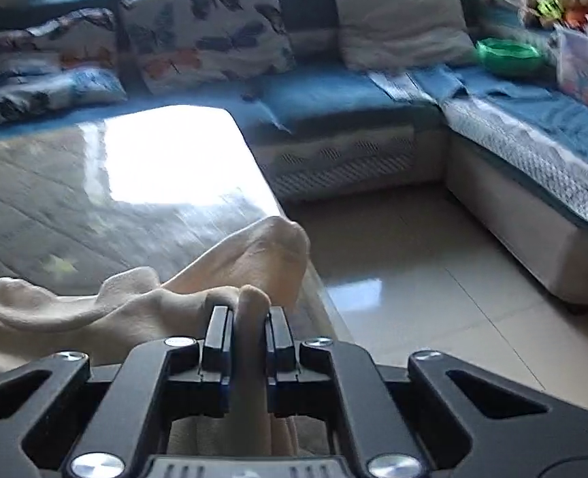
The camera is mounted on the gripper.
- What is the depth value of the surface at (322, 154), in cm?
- 154.9 centimeters.
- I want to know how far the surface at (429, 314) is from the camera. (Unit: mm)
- 1258 millimeters.
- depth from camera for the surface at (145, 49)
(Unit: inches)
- 68.5 inches.
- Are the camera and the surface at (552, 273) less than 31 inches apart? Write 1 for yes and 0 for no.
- 0
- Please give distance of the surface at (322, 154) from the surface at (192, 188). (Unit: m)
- 1.166 meters.
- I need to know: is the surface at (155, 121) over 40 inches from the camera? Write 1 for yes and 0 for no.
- 0
